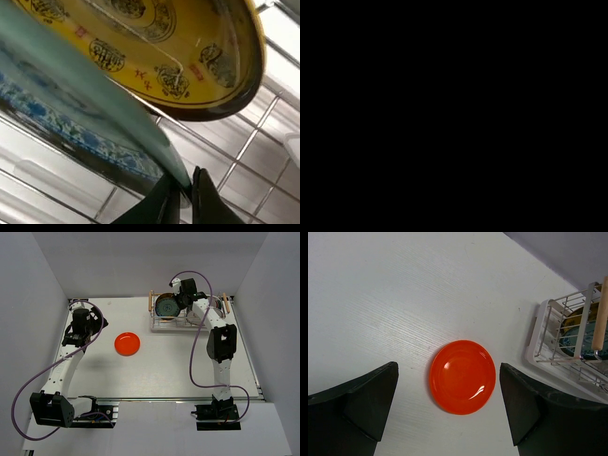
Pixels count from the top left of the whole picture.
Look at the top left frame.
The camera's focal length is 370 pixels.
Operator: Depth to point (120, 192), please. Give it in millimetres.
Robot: 261 mm
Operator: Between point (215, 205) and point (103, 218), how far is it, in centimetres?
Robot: 17.8 cm
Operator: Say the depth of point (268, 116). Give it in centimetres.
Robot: 26.8 cm
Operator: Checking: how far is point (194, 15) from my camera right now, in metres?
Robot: 0.155 m
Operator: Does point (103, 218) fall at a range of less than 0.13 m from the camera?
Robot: No
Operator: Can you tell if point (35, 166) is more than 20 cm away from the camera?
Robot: Yes
